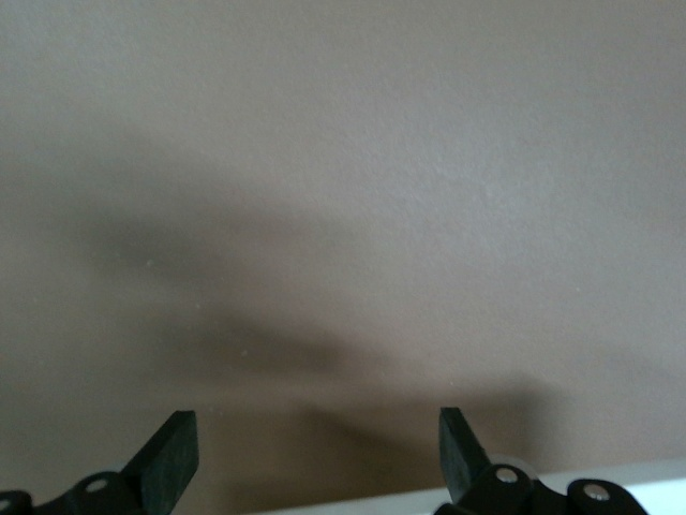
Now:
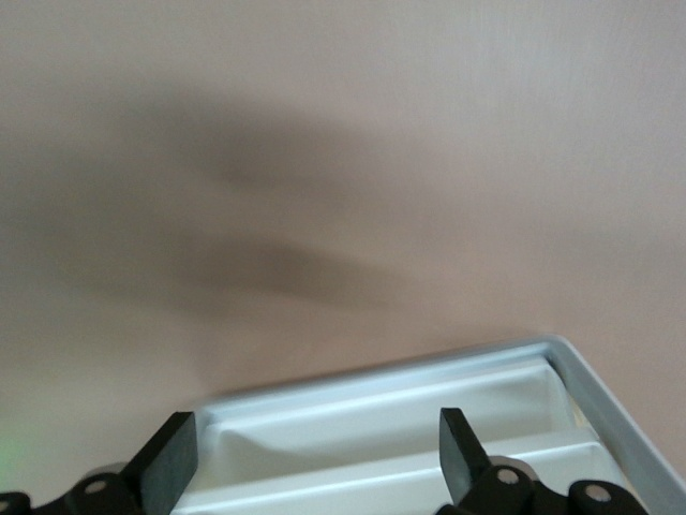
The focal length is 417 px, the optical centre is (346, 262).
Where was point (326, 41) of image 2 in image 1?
[416, 325]
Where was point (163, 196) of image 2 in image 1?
hidden
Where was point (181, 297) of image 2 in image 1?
out of view
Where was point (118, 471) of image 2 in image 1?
on the gripper
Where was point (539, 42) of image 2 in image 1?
[618, 357]
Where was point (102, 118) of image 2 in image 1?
[138, 359]
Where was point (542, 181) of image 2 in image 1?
hidden
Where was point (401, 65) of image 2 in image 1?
[487, 358]
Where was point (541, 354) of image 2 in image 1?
out of view
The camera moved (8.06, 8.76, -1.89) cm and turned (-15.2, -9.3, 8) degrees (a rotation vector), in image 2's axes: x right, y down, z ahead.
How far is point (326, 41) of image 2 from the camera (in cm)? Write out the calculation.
In image 1: (416, 325)
Lens distortion: small
Corrected for the turn = (416, 325) rotated by (15.2, 9.3, -8) degrees = (489, 198)
Parallax in x = 489 − 326 = 163 px
Pixels from centre = 489 − 346 = 143 px
Depth = (focal length × move right − pixels from centre × move ahead) ÷ parallax = (417 × 8.06 − 143 × (-1.89)) ÷ 163 = (3361.02 − (-270.27)) ÷ 163 = 3631.29 ÷ 163 = 22.3 cm
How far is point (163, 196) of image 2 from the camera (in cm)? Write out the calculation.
In image 1: hidden, so can't triangulate
Estimated depth ≈ 26.3 cm
